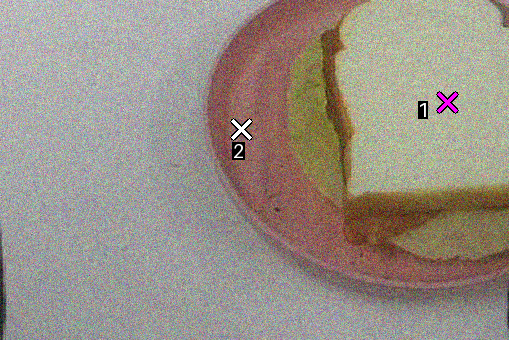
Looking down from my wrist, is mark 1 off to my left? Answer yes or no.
No
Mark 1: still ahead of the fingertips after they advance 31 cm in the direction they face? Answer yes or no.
No
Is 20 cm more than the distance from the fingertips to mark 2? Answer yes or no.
No
